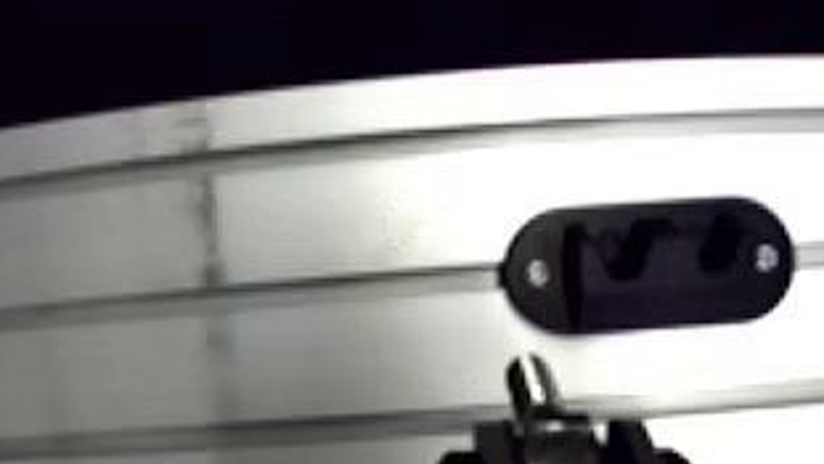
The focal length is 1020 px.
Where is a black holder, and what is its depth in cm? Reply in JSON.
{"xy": [647, 266], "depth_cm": 33.2}
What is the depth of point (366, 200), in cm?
35.8
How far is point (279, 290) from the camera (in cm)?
36.7
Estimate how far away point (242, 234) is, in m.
0.36
